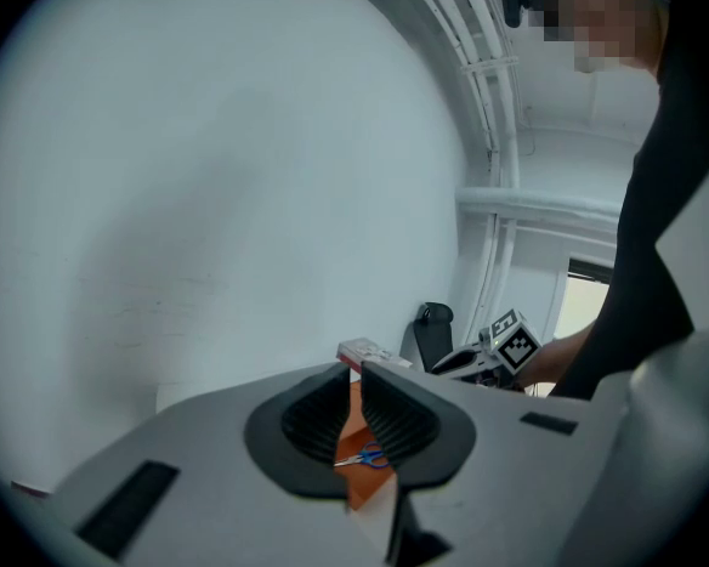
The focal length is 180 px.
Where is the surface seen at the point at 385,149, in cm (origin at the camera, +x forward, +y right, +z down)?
(68.0, 13.7, -58.0)

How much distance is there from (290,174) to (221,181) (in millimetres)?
188

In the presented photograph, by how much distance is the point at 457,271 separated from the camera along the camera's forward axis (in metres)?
1.810

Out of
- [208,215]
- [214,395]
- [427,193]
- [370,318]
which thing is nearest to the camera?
[214,395]

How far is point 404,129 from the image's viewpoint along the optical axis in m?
0.735

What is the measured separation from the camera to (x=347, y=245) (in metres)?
0.668

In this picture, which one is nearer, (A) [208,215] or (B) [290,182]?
(A) [208,215]

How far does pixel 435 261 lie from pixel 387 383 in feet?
4.584

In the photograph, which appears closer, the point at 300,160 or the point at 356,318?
the point at 300,160

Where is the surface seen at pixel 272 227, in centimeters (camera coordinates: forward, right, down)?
(45.9, -22.2, -15.1)

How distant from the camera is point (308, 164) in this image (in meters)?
0.476

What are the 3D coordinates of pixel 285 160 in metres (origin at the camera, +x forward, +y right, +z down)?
(0.426, -0.189, -0.337)

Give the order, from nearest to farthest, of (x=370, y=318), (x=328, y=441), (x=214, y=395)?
(x=214, y=395) → (x=328, y=441) → (x=370, y=318)

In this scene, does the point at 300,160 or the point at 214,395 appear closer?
the point at 214,395

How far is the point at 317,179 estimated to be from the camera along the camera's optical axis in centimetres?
50.9

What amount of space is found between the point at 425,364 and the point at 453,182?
1.448 m

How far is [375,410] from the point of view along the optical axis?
9.4 cm

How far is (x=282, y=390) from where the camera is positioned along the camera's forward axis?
0.075 m

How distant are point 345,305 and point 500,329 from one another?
55.8cm

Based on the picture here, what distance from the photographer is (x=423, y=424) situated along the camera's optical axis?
6.3cm

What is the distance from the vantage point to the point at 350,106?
500 mm

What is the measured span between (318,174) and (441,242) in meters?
1.141

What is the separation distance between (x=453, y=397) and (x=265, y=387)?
0.085 meters
